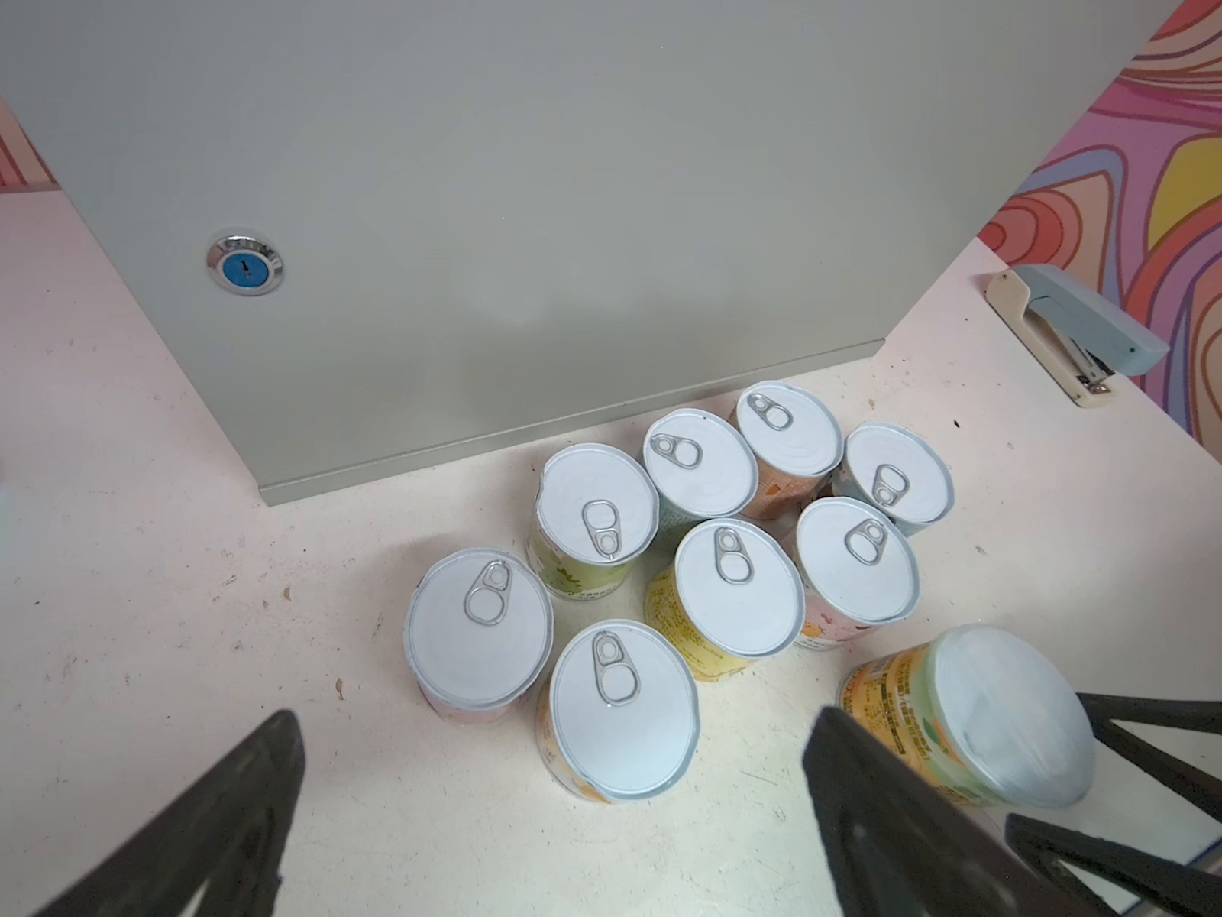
Question: How wide is the metal-lidded can at 621,701 where the fingers would close on it (millimetres)? Roughly is fine. Return JSON.
Answer: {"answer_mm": 78}

Question: Which lies at a shorter distance from the camera: the tin at 784,422 or the metal-lidded can at 621,701? Return JSON.
Answer: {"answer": "metal-lidded can"}

Question: Between the metal-lidded can at 621,701 and the metal-lid can at 723,603, how far is it (millimetres)? Roughly is fine. Return JSON.
Answer: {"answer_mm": 78}

